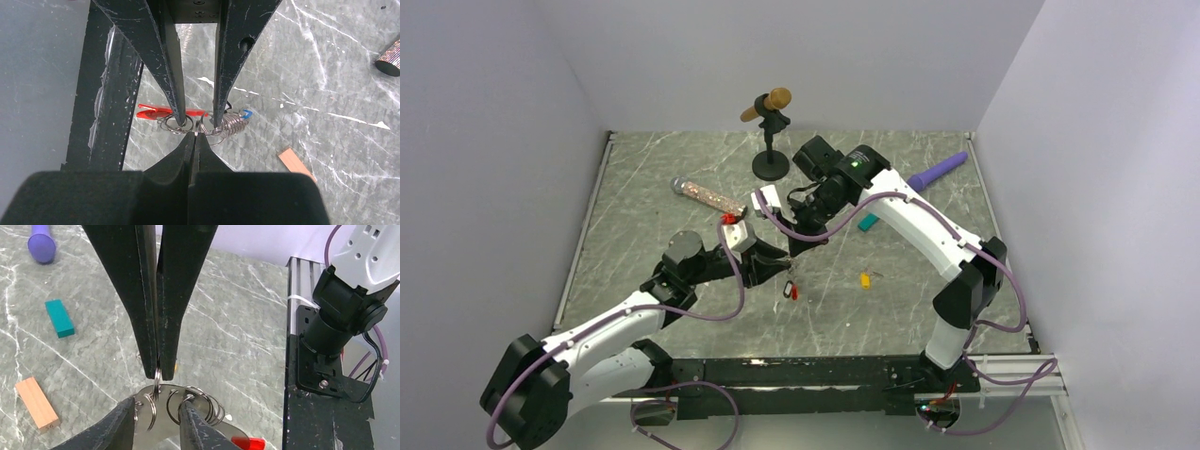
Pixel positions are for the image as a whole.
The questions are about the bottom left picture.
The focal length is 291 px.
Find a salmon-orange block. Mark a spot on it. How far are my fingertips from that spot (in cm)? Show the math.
Where the fingertips would meet: at (157, 406), depth ≈ 14.9 cm
Salmon-orange block: at (37, 403), depth ≈ 34.9 cm
Forward = object depth − fingertip depth = 34.9 − 14.9 = 20.0 cm
Right of the fingertips ≈ -15.3 cm
Down from the fingertips ≈ 2.1 cm
Total distance = √(forward² + right² + down²) = √(20.0² + (-15.3)² + 2.1²) = 25.3 cm
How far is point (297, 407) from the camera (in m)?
0.406
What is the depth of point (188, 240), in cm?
8.4
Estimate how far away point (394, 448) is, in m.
0.377
